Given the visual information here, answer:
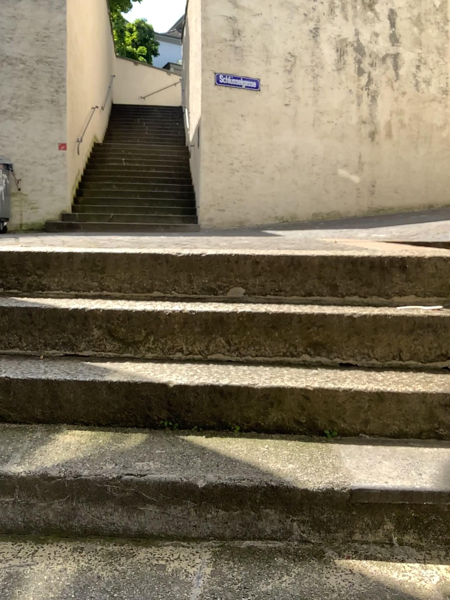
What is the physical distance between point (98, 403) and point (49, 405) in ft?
0.50

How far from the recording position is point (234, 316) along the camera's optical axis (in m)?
1.73

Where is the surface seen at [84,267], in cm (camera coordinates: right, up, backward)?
(-57, 12, -202)

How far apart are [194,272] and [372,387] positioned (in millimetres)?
837

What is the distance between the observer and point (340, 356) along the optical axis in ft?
5.59

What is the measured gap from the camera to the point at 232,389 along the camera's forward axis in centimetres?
147

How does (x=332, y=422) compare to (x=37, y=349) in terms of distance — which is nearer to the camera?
(x=332, y=422)

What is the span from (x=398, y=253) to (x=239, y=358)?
0.74 metres

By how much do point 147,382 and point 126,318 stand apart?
34 centimetres

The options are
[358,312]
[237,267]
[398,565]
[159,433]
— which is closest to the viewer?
[398,565]

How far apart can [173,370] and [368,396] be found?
594 millimetres

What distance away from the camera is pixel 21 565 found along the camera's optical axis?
1.13m

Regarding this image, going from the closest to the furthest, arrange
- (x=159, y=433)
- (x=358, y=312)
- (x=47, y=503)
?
(x=47, y=503) → (x=159, y=433) → (x=358, y=312)

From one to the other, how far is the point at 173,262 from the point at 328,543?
1165 millimetres

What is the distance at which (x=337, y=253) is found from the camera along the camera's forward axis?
6.31ft

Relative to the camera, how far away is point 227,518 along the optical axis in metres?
1.22

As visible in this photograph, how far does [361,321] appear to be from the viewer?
66.9 inches

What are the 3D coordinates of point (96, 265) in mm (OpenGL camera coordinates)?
(-519, 133, -2014)

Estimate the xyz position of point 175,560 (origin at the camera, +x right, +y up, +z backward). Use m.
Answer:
(-0.11, -0.59, -1.14)

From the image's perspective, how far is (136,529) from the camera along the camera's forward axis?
1.23m

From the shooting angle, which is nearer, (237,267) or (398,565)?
(398,565)

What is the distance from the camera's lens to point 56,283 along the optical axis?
6.63 ft

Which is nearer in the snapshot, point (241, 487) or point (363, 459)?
point (241, 487)
